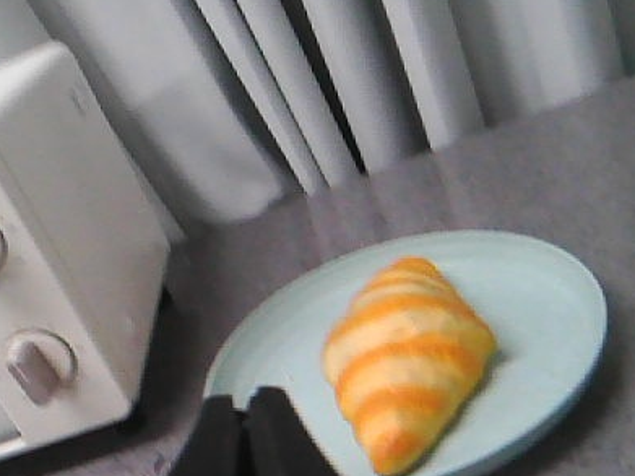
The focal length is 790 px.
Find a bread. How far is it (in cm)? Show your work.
Location: (406, 356)
Endpoints: (346, 418), (463, 301)
Apparent span = sqrt((463 - 346)^2 + (418 - 301)^2) = 165 px
Actual span ≈ 8.0 cm
Depth = focal length * actual span / apparent span = 790 * 8.0 / 165 = 38.3 cm
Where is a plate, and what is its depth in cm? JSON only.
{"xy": [539, 299], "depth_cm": 41.1}
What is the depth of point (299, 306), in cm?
49.0
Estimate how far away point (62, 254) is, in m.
0.415
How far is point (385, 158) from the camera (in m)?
0.668
